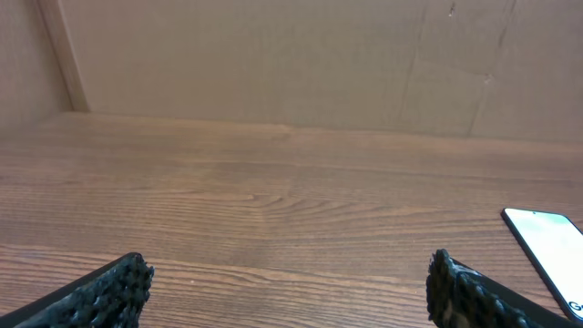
### 0.36 m — is point (253, 81) closer than that to the camera? True or false?
False

### Give me the range from the camera to point (240, 16). Answer in metres. No need to be exact.
0.53 m

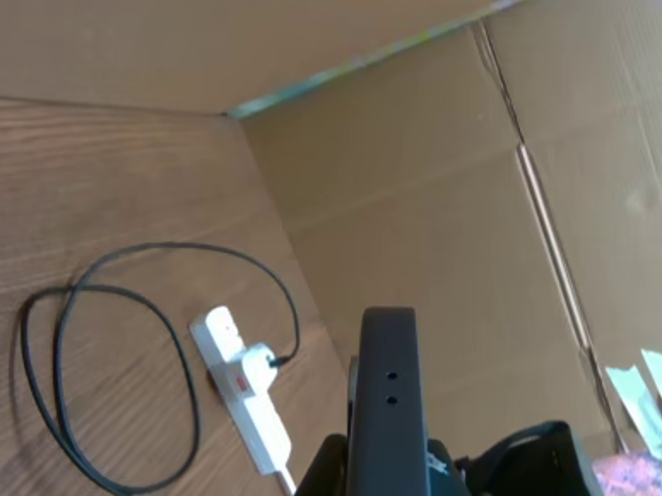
### 0.3 m — is point (236, 382) closer than that to the camera? True or false?
False

### Give me the range from the camera to point (459, 113). Answer in metres. No need to be exact.
0.91 m

